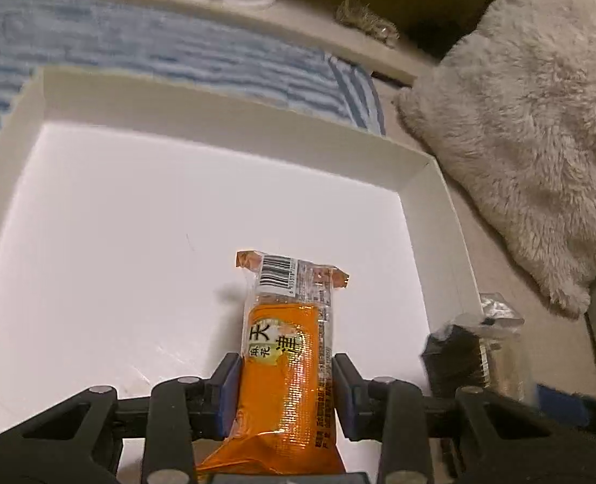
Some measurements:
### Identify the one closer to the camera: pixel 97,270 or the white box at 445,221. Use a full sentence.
Measured from the camera, the closer of pixel 97,270 and the white box at 445,221 is pixel 97,270.

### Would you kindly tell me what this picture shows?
The picture shows a black gripper holding an orange wrapped package over an open white box, with a striped cloth and something fluffy nearby.

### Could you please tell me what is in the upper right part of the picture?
It is a fluffy, light greyish-beige item that looks like a plush cushion or toy.

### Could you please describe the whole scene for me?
A black gripper is closed around an orange and clear packaged item with Chinese characters and a barcode, held over a shallow white box. Another clear wrapper with something dark in it is to the right of the gripped package. Around the box are a blue and white striped fabric and a fluffy, light greyish-beige item.

